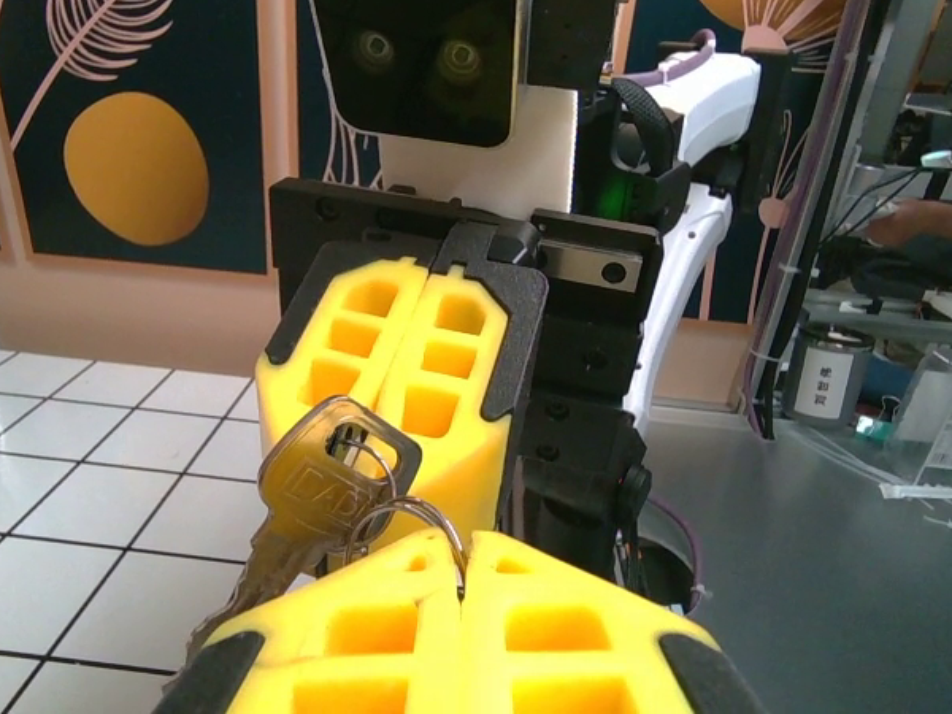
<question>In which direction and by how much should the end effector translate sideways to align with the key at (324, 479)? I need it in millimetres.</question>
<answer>left 22 millimetres</answer>
